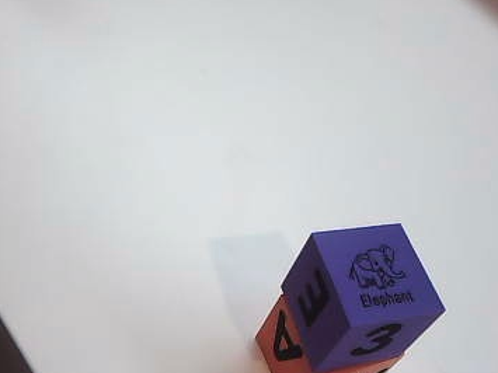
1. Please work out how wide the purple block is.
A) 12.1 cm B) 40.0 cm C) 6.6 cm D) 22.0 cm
C
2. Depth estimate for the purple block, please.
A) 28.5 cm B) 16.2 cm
A
